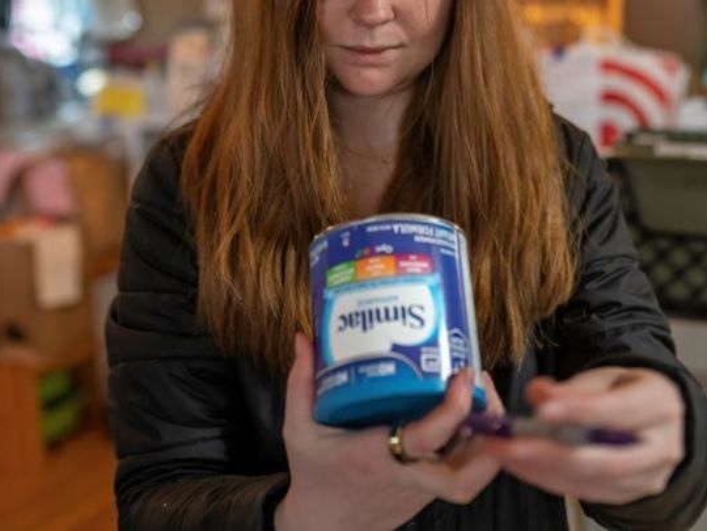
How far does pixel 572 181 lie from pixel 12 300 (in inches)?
86.7

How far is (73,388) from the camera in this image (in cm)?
309

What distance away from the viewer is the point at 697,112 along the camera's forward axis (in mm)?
1957

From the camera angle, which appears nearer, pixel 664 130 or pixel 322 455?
pixel 322 455

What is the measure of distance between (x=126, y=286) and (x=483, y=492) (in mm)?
397

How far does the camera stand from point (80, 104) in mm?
3612

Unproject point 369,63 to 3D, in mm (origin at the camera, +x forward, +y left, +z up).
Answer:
(878, -14, 172)

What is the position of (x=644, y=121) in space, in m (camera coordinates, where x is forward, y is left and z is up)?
(1.81, -0.52, 0.26)

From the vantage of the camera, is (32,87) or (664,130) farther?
(32,87)

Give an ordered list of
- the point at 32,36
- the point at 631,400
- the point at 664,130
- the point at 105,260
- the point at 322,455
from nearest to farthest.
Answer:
1. the point at 631,400
2. the point at 322,455
3. the point at 664,130
4. the point at 105,260
5. the point at 32,36

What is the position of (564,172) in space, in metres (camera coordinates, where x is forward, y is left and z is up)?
(1.02, -0.21, 0.09)

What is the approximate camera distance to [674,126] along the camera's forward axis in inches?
73.6

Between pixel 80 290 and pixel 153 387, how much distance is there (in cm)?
209

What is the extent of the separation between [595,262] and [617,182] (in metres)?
0.37

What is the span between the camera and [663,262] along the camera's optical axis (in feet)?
4.34

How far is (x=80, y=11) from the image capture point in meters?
3.68

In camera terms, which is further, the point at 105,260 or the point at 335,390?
the point at 105,260

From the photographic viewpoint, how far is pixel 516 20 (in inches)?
38.4

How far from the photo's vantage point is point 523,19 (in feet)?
3.29

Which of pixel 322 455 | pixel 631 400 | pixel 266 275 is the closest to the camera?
pixel 631 400

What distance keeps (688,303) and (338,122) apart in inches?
22.4

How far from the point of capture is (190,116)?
1201 millimetres

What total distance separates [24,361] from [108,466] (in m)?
0.37
